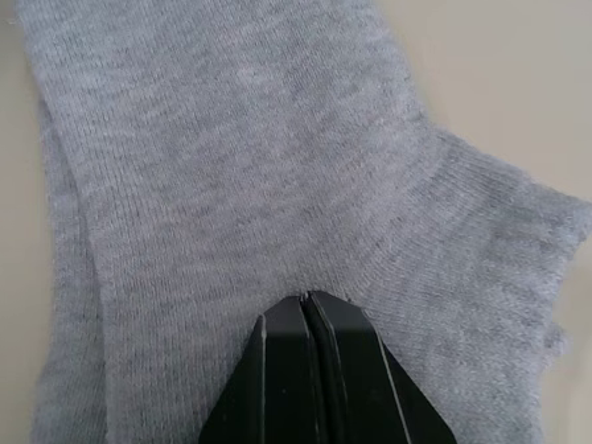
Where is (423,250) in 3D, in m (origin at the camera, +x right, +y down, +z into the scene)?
(0.024, 0.005, 0.099)

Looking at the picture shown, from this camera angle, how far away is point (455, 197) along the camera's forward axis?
10.2 centimetres

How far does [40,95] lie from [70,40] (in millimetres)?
15

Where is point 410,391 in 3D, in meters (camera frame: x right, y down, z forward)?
(0.015, 0.022, 0.067)

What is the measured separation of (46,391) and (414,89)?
0.09m

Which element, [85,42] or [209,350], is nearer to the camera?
[209,350]

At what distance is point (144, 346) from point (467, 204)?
0.07m

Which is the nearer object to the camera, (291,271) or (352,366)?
(352,366)

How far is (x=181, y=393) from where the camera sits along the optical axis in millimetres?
81

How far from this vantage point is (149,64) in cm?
11.8

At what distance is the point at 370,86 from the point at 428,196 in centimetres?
2.7

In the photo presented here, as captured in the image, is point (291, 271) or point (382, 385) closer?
point (382, 385)

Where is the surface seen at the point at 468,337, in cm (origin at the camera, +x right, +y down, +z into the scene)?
(3.0, 2.0, 9.0)

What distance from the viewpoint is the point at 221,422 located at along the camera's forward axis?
0.204ft

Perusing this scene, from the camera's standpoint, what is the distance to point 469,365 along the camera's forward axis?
0.286 feet

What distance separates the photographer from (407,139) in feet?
0.35

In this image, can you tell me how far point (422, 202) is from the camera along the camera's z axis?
4.03 inches

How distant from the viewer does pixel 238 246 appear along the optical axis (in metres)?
0.10

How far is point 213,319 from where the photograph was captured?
9.0cm

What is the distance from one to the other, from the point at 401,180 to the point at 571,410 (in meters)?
0.05

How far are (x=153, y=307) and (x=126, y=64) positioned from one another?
0.197 feet
